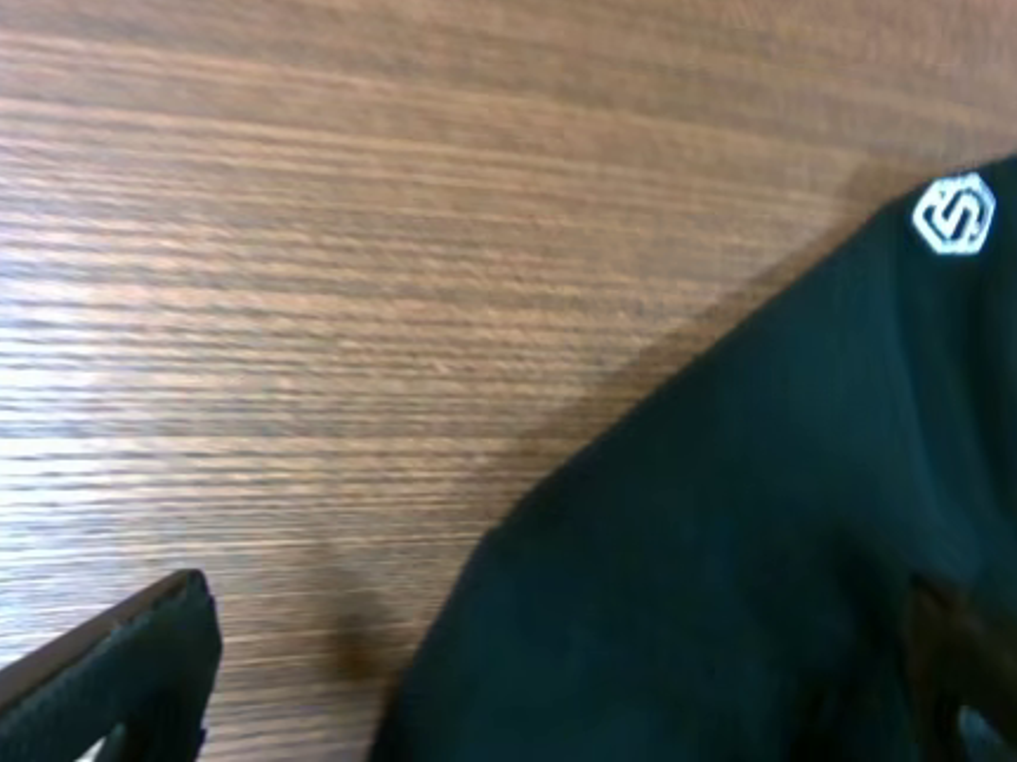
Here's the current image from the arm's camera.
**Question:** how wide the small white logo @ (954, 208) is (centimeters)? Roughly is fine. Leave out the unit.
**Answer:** 2

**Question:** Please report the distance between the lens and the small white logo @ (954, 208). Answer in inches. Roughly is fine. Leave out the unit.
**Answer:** 7

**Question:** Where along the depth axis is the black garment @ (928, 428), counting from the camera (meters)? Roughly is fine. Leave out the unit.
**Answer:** 0.18

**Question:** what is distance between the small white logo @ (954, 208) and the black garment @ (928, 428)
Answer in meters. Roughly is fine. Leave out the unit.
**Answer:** 0.05

